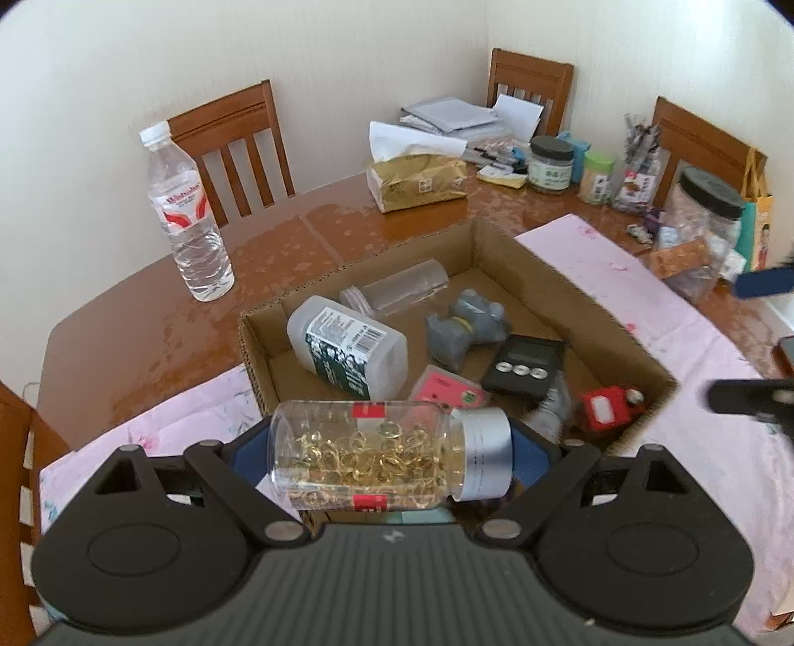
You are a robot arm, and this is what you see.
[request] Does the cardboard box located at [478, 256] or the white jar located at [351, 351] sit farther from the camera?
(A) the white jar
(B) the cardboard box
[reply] B
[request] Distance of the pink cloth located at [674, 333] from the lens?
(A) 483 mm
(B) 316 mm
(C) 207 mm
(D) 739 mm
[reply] B
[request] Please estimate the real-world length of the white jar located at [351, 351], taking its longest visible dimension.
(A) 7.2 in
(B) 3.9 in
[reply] B
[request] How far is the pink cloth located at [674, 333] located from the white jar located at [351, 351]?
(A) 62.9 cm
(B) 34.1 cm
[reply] B
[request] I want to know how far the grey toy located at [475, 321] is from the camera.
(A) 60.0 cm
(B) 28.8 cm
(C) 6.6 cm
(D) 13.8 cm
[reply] B
